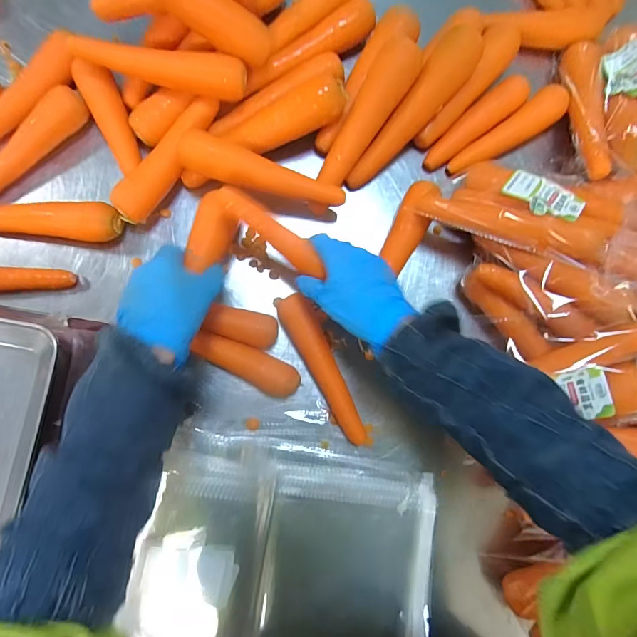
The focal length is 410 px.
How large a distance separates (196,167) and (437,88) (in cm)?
28.3

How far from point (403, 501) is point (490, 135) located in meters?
0.453

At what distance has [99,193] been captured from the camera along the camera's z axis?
486 millimetres

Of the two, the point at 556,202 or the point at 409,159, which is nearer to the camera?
the point at 556,202

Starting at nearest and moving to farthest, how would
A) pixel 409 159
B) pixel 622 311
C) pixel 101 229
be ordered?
pixel 622 311 < pixel 101 229 < pixel 409 159

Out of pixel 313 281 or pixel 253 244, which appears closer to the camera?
pixel 313 281

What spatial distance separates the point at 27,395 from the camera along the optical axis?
0.355 meters

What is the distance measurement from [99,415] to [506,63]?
57.9 centimetres

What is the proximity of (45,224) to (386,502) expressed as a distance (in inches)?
19.53

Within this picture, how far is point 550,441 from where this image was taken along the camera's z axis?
0.983ft

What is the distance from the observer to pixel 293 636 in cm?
45.9

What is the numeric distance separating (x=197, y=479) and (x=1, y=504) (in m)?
0.164

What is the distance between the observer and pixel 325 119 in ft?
1.508

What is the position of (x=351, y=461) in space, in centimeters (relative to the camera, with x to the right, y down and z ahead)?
(3.9, 16.8, 47.5)

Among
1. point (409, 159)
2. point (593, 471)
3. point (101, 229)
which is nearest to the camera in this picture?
point (593, 471)

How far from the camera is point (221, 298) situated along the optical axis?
48.0 centimetres

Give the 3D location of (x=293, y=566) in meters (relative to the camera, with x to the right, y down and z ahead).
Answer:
(-0.029, 0.284, 0.464)

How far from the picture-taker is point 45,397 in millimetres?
346

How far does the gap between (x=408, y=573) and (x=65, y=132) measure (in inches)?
25.66

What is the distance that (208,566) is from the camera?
16.34 inches

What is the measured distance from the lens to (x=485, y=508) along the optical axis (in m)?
0.551

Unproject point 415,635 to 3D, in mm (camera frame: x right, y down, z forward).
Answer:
(107, 349, 447)

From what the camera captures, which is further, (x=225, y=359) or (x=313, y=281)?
(x=225, y=359)
